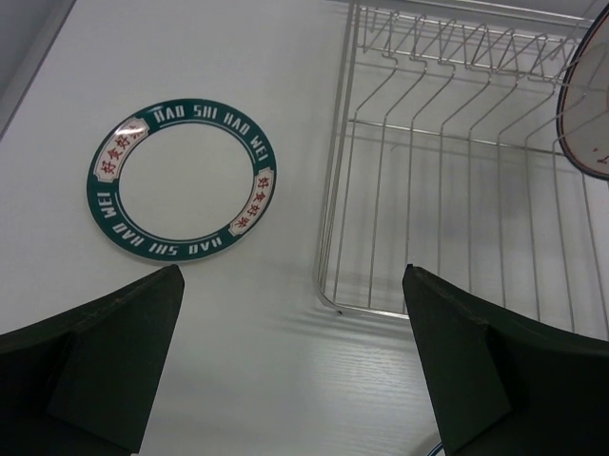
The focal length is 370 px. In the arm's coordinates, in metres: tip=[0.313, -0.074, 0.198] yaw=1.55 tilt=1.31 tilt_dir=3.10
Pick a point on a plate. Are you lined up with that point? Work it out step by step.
Plate: at (214, 187)
Spot straight below the gripper: (280, 343)
Gap right in the image ≈ -0.069 m
Gap up in the image ≈ 0.149 m
Image right, in the arm's axes = (cos(yaw), sin(yaw)) = (cos(1.55), sin(1.55)) = (0.021, 1.000)
Image up, in the arm's axes = (-sin(yaw), cos(yaw)) = (-1.000, 0.021)
Move = gap right × image right + gap up × image up = -0.069 × (0.021, 1.000) + 0.149 × (-1.000, 0.021) = (-0.150, -0.066) m
New position = tip + move = (0.313, -0.074) + (-0.150, -0.066) = (0.163, -0.140) m
Distance to move = √((-0.150)² + (-0.066)²) = 0.164 m
Lined up (within 0.02 m)? 0.164 ≥ 0.02, so no
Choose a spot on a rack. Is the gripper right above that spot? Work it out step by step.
Rack: at (451, 180)
Spot straight below the gripper: (280, 343)
Gap right in the image ≈ 0.175 m
Gap up in the image ≈ 0.165 m
Image right, in the arm's axes = (cos(yaw), sin(yaw)) = (cos(1.55), sin(1.55)) = (0.021, 1.000)
Image up, in the arm's axes = (-sin(yaw), cos(yaw)) = (-1.000, 0.021)
Move = gap right × image right + gap up × image up = 0.175 × (0.021, 1.000) + 0.165 × (-1.000, 0.021) = (-0.161, 0.178) m
New position = tip + move = (0.313, -0.074) + (-0.161, 0.178) = (0.152, 0.104) m
Distance to move = √((-0.161)² + 0.178²) = 0.240 m
Lined up (within 0.02 m)? 0.240 ≥ 0.02, so no
